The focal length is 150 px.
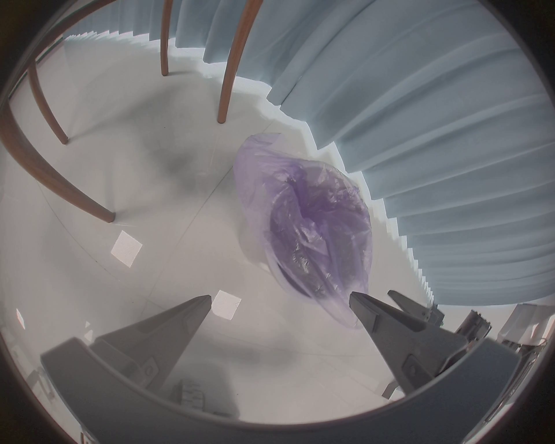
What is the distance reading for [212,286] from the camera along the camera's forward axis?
0.340 m

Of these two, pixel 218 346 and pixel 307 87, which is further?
pixel 307 87

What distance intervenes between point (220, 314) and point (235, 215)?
26.5 cm

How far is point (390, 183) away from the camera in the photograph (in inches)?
21.85

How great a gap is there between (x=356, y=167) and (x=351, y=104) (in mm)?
266

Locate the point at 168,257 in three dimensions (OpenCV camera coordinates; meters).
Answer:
(-0.259, 0.084, 0.305)

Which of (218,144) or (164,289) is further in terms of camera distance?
(218,144)

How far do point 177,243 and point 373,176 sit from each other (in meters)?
0.801

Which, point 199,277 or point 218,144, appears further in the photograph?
point 218,144

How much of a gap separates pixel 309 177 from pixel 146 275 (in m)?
0.412

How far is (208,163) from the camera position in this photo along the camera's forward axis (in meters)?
0.383

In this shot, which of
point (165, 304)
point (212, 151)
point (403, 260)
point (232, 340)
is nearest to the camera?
point (165, 304)

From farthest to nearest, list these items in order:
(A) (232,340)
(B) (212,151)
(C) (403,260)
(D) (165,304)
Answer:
1. (C) (403,260)
2. (B) (212,151)
3. (A) (232,340)
4. (D) (165,304)

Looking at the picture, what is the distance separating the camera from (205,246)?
35.2 centimetres

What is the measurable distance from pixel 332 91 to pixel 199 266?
0.665 m

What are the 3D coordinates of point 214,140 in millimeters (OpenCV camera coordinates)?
(-186, -246, 397)

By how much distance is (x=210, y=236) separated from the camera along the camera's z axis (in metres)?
0.361

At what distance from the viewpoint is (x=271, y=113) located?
0.503 metres

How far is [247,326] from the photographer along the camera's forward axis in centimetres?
35.9

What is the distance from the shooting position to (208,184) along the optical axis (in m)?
0.378

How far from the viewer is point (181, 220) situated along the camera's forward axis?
13.16 inches

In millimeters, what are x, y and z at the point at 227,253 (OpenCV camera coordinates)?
(-129, 82, 373)

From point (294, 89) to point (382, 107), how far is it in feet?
1.003
